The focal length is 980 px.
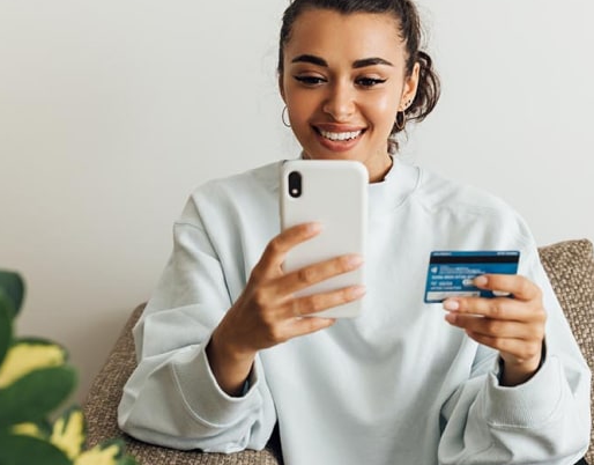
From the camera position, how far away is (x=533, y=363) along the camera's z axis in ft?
3.99

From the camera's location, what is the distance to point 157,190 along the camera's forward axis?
185cm

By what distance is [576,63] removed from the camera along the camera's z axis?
1.79 meters

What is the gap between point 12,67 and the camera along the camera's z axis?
182cm

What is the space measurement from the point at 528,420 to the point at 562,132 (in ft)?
2.43

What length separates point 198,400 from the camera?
1215 mm

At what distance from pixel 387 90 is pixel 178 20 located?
21.7 inches

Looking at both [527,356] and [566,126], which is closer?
[527,356]

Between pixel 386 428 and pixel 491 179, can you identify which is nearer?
pixel 386 428

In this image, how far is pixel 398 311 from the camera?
1.39 meters

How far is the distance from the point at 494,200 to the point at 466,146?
15.0 inches

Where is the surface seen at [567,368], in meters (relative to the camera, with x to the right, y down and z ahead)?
(0.37, 0.19, 1.34)

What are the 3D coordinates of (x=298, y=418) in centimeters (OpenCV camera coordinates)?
(0, 26, 137)

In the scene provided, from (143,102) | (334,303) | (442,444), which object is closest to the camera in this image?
(334,303)

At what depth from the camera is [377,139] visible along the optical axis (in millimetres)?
1395

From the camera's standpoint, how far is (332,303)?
111 cm

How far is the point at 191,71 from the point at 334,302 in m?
0.81

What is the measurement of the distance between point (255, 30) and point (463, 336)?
707mm

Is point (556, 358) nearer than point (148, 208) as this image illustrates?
Yes

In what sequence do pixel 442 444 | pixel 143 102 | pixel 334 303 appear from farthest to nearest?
pixel 143 102
pixel 442 444
pixel 334 303

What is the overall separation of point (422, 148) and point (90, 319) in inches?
29.2

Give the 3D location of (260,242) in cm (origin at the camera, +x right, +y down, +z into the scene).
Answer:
(-5, 1, 141)

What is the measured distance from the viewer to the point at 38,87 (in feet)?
5.96
